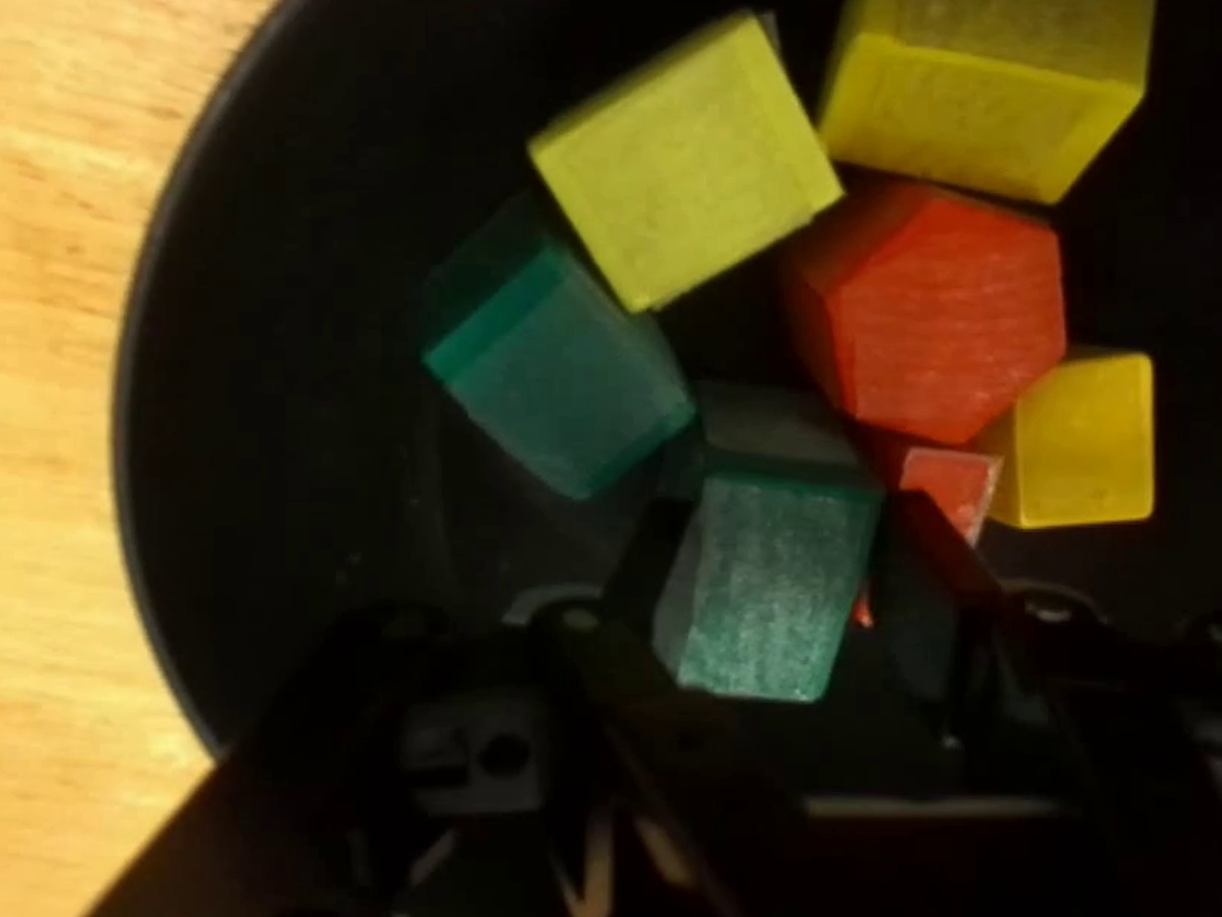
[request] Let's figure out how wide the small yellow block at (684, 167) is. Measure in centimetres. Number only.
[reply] 3.3
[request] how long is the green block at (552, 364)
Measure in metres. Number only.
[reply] 0.042
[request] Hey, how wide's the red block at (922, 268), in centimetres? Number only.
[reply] 4.2
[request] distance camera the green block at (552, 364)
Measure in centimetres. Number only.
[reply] 15.0
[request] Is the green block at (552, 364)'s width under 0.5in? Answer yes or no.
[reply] No.
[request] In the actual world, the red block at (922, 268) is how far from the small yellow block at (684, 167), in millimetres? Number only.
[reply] 37
